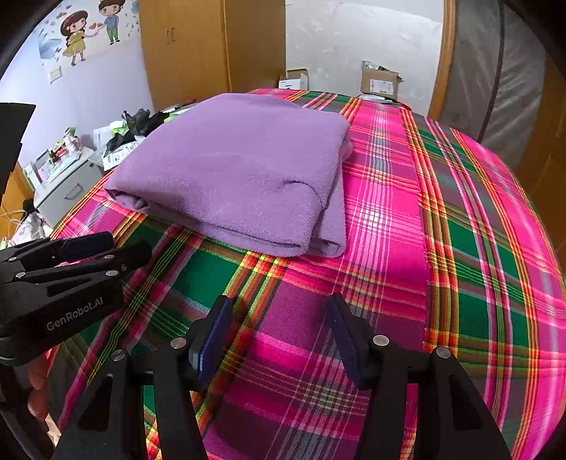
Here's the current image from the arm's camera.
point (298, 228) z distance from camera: 11.1 centimeters
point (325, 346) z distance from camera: 10.9 centimeters
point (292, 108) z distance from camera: 22.6 centimeters
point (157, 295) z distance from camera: 12.9 centimeters
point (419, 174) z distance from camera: 21.5 centimeters
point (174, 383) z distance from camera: 5.2 centimeters
